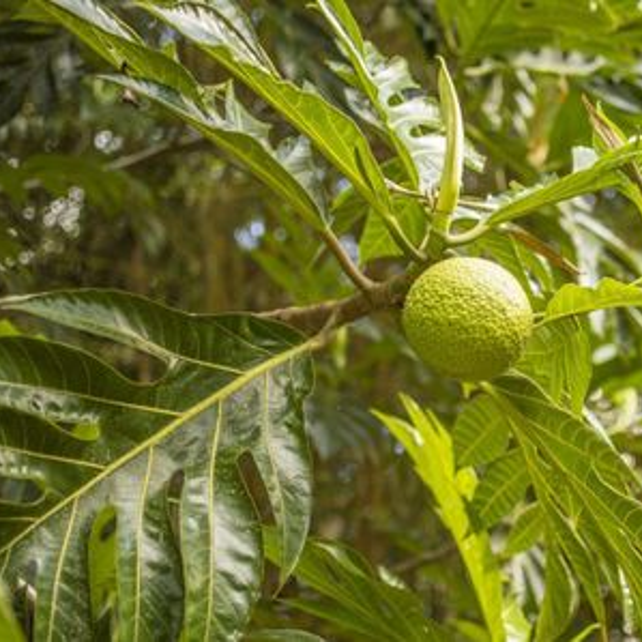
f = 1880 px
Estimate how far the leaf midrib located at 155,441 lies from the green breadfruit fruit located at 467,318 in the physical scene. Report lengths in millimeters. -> 282 millimeters
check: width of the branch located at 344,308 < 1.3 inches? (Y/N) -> Y
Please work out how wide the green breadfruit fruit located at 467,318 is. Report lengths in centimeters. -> 10.6 centimeters
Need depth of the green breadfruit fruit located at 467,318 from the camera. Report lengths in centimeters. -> 154.8 centimeters
